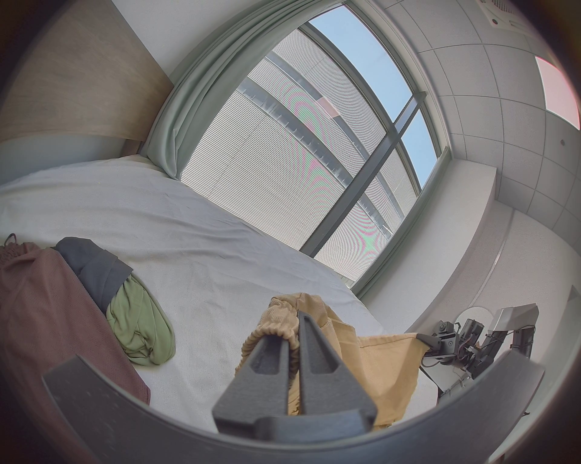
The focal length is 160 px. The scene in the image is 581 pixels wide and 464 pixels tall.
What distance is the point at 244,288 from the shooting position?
46.0 centimetres

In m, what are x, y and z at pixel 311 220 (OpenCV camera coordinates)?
(0.208, -0.112, 1.524)

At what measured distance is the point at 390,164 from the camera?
151.5 cm

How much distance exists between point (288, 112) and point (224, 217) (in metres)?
0.913

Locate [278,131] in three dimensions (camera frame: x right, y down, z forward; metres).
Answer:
(-0.092, -0.751, 1.052)

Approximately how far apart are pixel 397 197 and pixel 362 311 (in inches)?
59.09

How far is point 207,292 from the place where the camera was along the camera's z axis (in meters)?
0.346

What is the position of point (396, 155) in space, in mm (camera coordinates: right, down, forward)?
(1252, -908, 1515)

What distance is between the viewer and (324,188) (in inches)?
56.17

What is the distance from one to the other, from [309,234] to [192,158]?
1.211 metres

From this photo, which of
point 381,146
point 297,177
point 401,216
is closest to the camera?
point 297,177

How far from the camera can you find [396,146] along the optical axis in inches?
57.87

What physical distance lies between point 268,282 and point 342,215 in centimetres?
110.7

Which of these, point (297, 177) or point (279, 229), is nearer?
point (297, 177)

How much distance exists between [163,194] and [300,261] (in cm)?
93.5

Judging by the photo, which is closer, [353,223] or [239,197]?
[239,197]

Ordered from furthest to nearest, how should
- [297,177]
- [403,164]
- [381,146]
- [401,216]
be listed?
1. [401,216]
2. [403,164]
3. [381,146]
4. [297,177]

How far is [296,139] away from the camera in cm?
112.9

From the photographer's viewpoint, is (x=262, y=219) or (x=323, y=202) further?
(x=323, y=202)

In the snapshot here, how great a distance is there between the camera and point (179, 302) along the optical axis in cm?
26.8

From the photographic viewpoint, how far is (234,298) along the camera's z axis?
0.394 metres

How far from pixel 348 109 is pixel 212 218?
1473 millimetres

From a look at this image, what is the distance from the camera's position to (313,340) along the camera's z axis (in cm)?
6.4
